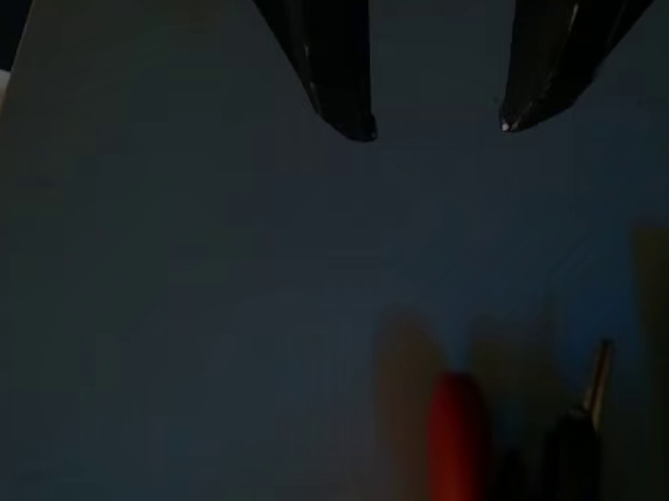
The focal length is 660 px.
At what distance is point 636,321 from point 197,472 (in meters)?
0.124

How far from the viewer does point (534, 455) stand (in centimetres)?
16.8

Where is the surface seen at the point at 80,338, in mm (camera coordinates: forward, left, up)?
(171, 63, -22)

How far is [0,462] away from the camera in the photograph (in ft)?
0.531

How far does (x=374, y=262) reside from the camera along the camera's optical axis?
0.182 m

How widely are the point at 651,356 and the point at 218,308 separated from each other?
119 millimetres

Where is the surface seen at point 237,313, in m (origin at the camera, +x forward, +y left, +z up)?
(0.175, 0.025, -0.016)

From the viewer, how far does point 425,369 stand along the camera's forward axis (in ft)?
0.573

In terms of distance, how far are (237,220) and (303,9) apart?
0.118m

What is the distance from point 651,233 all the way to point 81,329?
0.161 meters

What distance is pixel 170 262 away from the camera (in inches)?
7.05

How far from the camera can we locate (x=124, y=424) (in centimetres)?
16.5

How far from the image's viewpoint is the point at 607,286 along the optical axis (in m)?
0.184

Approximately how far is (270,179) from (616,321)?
0.106 meters

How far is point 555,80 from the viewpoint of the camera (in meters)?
0.082

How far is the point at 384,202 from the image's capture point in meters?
0.189

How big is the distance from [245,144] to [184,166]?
1.8 centimetres

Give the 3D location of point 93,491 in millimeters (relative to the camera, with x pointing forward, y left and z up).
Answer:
(161, 56, -56)

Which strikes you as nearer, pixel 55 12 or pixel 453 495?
pixel 453 495
